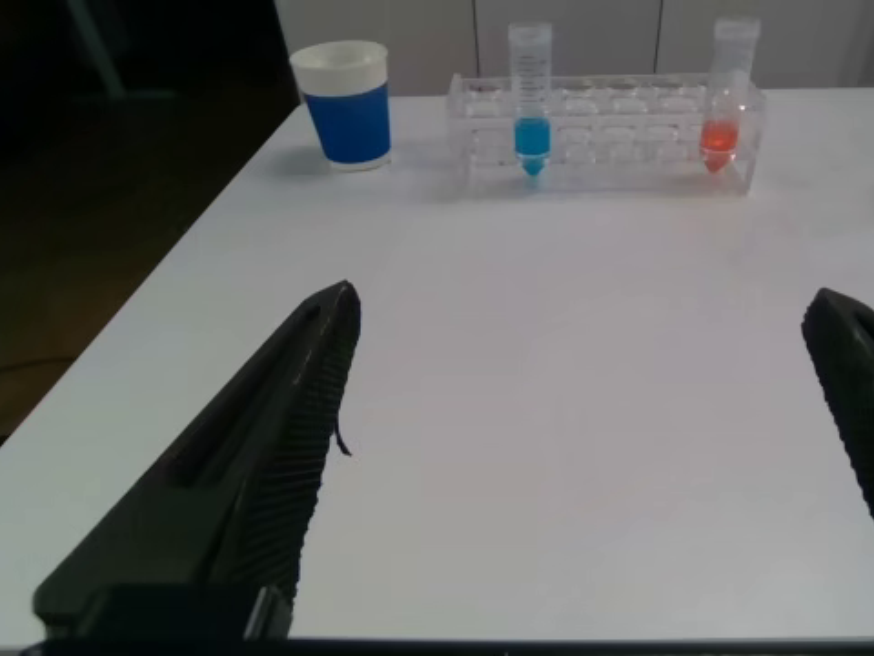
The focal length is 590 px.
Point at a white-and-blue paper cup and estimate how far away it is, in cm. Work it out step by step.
Location: (348, 93)
Edges: (338, 43), (341, 168)
Span in the image = √((341 − 338)² + (168 − 43)²) = 125 px
Actual span ≈ 10.6 cm
Distance = focal length × actual span ÷ span in the image = 590 × 10.6 ÷ 125 = 50.0 cm
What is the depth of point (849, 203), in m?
0.454
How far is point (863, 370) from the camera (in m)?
0.098
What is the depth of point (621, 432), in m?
0.288
